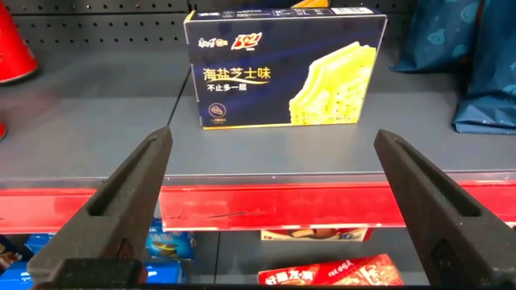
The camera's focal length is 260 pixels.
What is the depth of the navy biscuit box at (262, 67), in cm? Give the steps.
Real size ≈ 16.7 cm
Edges: (192, 70), (374, 63)
Size in pixels = √((374 − 192)² + (70 − 63)²) = 182 px
Distance = focal length × real size ÷ size in pixels = 260 × 16.7 ÷ 182 = 23.9 cm
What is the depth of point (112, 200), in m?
0.080
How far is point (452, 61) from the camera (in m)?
0.341
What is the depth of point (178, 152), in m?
0.251
